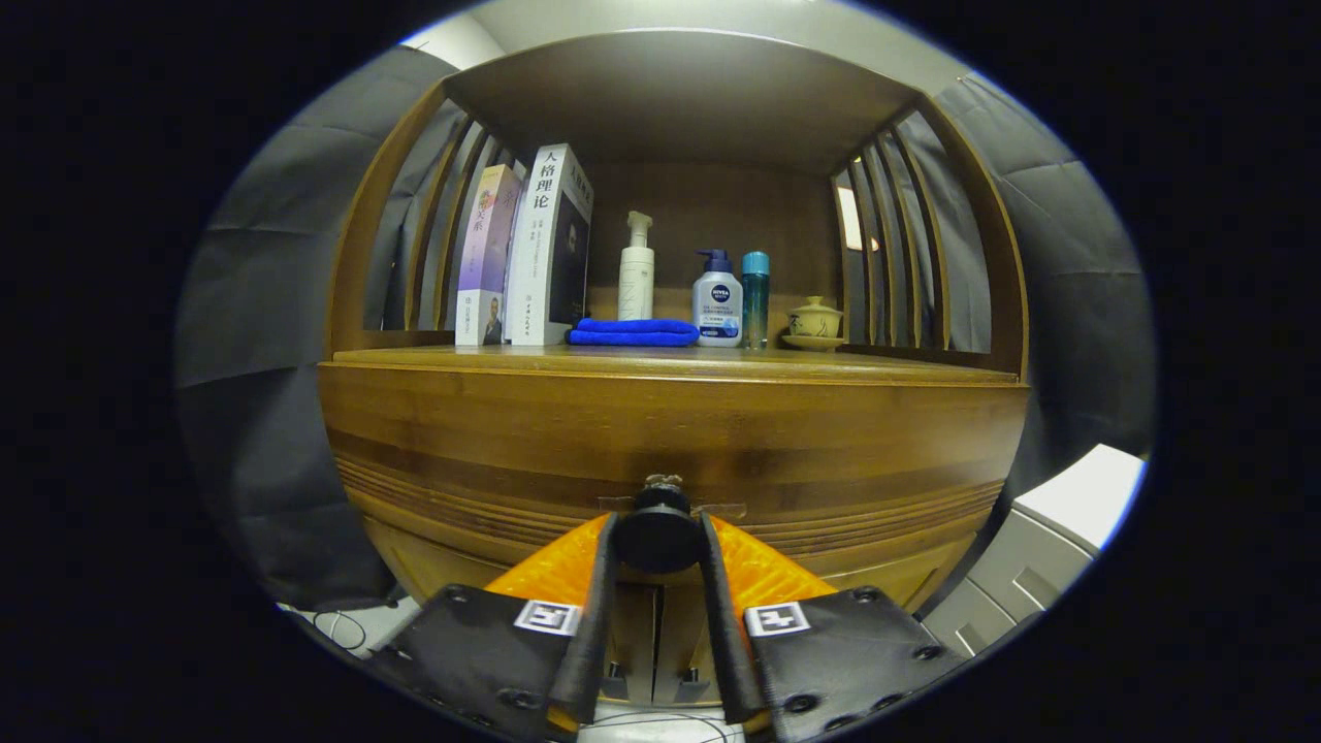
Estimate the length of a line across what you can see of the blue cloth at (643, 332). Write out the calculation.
Actual span ~ 13.7 cm
Endpoints: (569, 332), (698, 332)
Span in pixels = 698 - 569 = 129 px
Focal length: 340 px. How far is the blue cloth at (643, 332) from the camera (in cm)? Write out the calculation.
Distance from the camera = focal length * actual span / span in pixels = 340 * 13.7 / 129 = 36.1 cm
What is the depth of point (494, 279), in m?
0.32
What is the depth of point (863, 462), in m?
0.16
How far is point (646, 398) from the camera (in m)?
0.16
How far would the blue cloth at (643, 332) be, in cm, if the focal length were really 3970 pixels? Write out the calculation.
Distance from the camera = focal length * actual span / span in pixels = 3970 * 13.7 / 129 = 421.6 cm
